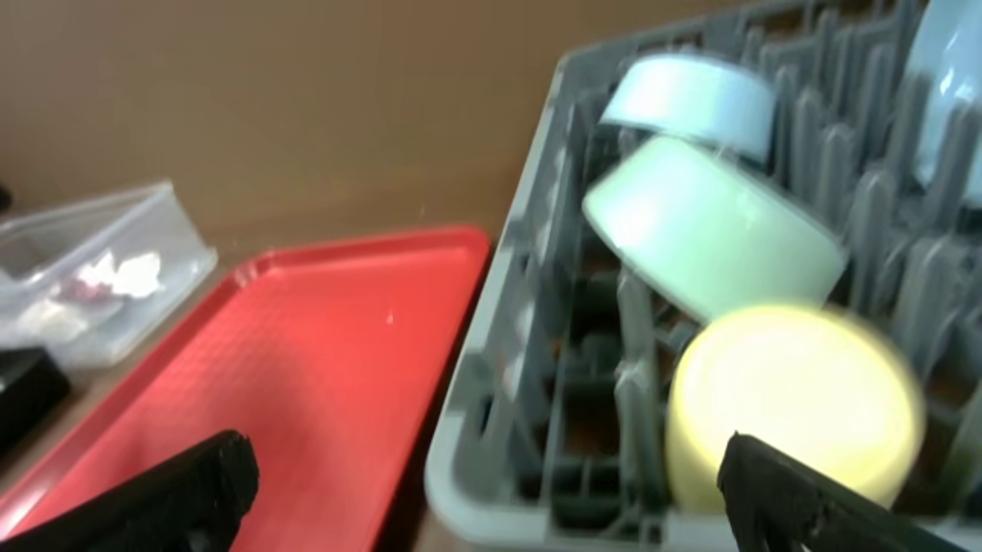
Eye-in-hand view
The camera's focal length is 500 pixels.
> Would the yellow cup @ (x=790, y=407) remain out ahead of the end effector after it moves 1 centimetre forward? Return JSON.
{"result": true}
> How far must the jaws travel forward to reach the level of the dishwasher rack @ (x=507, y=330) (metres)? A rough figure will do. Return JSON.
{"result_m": 0.11}
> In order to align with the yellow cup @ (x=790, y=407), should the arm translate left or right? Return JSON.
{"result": "right"}
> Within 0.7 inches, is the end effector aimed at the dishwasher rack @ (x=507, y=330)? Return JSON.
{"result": false}
